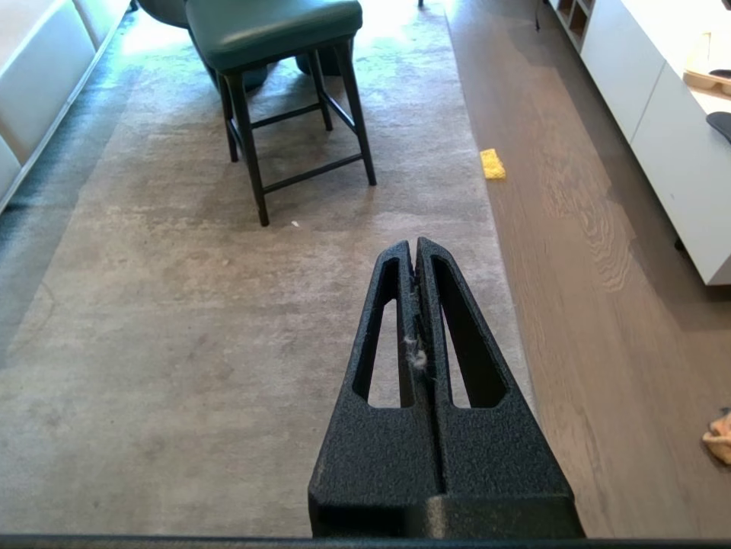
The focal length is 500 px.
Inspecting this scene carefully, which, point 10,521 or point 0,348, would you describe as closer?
point 10,521

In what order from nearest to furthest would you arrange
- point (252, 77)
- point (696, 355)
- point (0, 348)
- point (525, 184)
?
1. point (696, 355)
2. point (0, 348)
3. point (525, 184)
4. point (252, 77)

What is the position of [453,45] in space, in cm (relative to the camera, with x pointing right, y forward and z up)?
(41.0, 230.9, 106.7)

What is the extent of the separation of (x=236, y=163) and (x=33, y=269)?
2.450 ft

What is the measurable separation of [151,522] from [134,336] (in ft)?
1.674

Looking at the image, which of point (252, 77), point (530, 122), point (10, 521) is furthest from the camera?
point (252, 77)

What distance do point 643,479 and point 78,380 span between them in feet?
4.597

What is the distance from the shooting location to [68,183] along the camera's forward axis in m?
1.824

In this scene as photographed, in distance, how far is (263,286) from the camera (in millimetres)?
1461

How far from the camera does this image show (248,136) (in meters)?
1.366

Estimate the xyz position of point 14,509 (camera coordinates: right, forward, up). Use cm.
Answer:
(-79.8, 110.9, -53.4)

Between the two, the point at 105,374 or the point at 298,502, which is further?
the point at 105,374

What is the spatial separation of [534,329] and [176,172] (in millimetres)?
1359

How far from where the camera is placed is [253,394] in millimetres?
1244

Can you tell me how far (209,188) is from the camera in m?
1.751

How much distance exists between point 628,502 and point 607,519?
0.062 m

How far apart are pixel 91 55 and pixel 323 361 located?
1.717 metres

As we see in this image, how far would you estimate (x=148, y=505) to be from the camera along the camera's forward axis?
3.590 feet

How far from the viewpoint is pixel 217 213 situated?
1668 mm

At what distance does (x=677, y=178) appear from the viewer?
52.78 inches

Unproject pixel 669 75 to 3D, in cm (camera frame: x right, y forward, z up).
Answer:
(83.8, 134.9, 54.9)

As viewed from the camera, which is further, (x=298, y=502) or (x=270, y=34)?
(x=270, y=34)

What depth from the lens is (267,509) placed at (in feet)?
3.524
